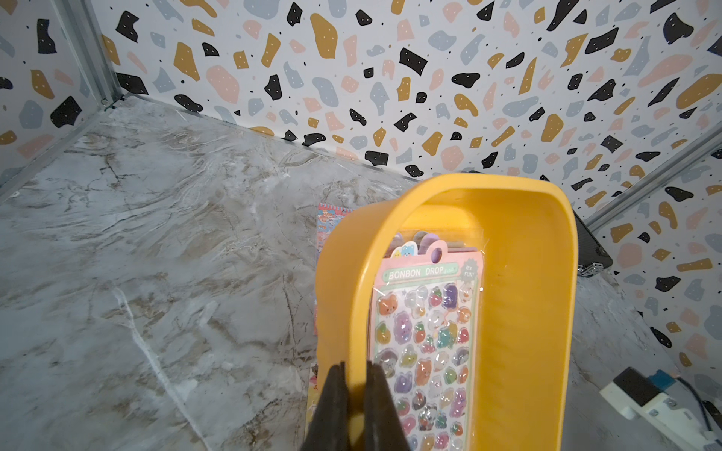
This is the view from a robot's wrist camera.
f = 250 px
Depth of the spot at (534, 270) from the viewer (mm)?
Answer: Close to 164 millimetres.
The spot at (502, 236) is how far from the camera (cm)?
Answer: It's 17.5 centimetres away.
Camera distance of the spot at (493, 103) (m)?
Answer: It's 0.500 metres away.
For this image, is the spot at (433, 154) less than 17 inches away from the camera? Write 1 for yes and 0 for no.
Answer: 0
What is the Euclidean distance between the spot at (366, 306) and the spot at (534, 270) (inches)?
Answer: They're about 5.5 inches apart.
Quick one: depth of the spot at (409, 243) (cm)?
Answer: Estimated at 15.4 centimetres.
